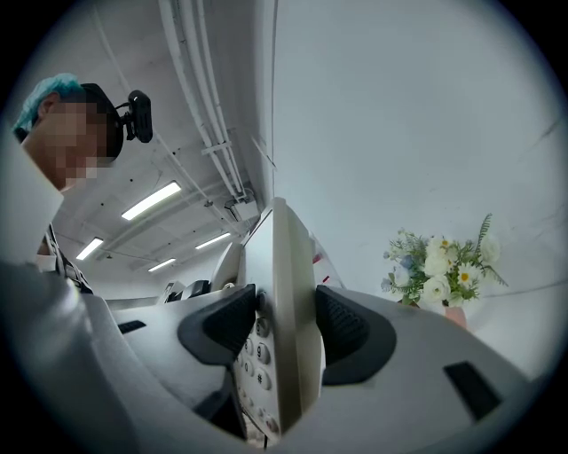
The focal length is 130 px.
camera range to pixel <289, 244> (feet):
0.3
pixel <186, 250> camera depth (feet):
14.7
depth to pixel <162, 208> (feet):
8.8
